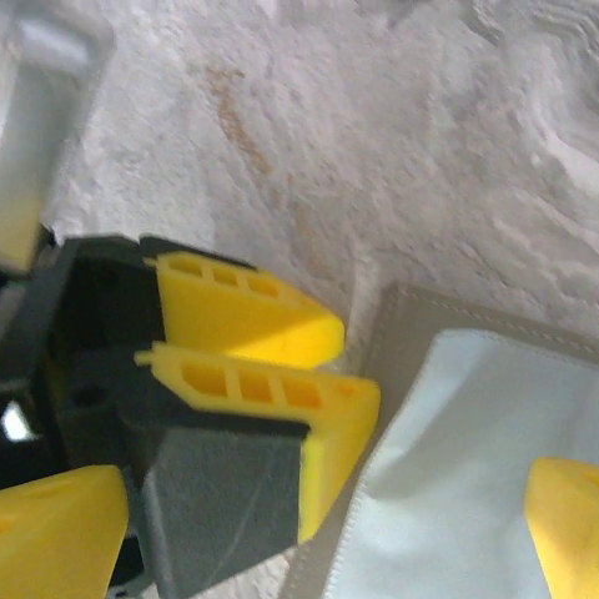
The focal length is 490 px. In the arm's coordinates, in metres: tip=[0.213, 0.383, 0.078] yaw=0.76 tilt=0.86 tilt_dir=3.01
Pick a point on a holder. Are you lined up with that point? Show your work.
Holder: at (506, 487)
Spot straight below the gripper: (415, 460)
Offset right in the image: about 0.020 m
Offset up in the image: about -0.005 m
Image right, in the arm's axes = (cos(yaw), sin(yaw)) = (cos(0.76), sin(0.76)) = (0.725, 0.689)
Image up, in the arm's axes = (-sin(yaw), cos(yaw)) = (-0.689, 0.725)
Move = offset right * image right + offset up * image up = 0.020 * (0.725, 0.689) + (-0.005) * (-0.689, 0.725) = (0.018, 0.010) m
Goal = tip + move = (0.213, 0.383) + (0.018, 0.010) = (0.231, 0.393) m
Distance to move = sqrt(0.018^2 + 0.010^2) = 0.021 m
Lined up (within 0.02 m)? 0.021 >= 0.02, so no
